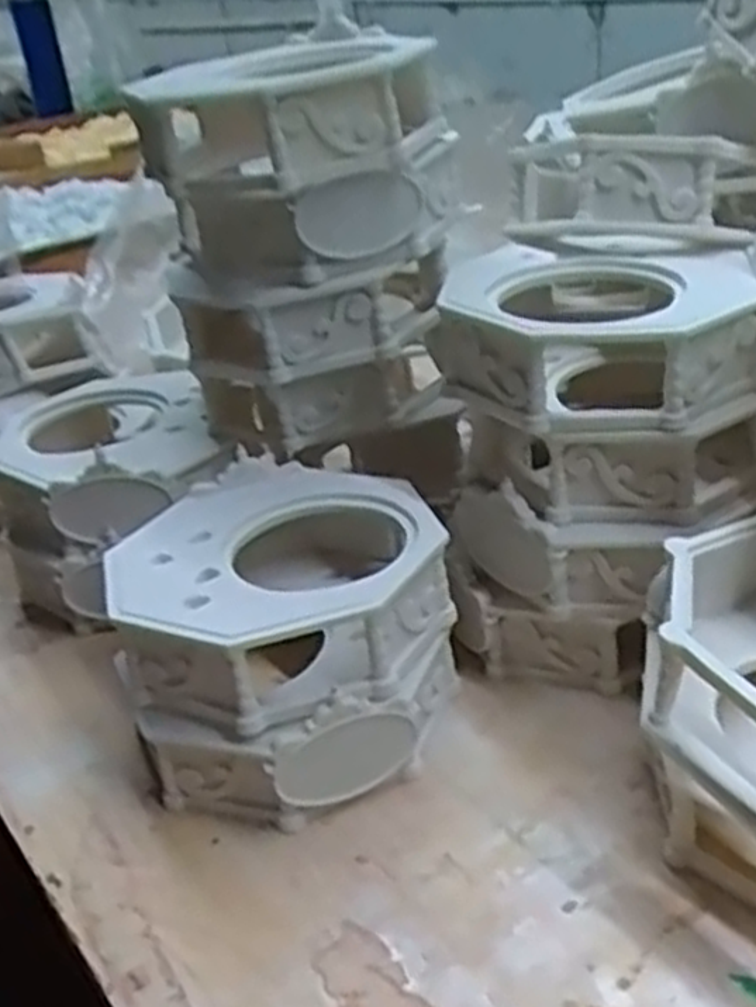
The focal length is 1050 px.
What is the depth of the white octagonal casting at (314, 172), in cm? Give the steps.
Edges: (166, 195), (450, 127)
Actual size ≈ 11.7 cm
Size in the image = √((450 − 166)² + (195 − 127)²) = 292 px
Distance = focal length × actual size / size in the image = 1050 × 11.7 / 292 = 42.1 cm
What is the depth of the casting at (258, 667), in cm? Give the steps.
Edges: (284, 464), (284, 829)
Actual size ≈ 13.7 cm
Size in the image = 829 − 464 = 365 px
Distance = focal length × actual size / size in the image = 1050 × 13.7 / 365 = 39.4 cm
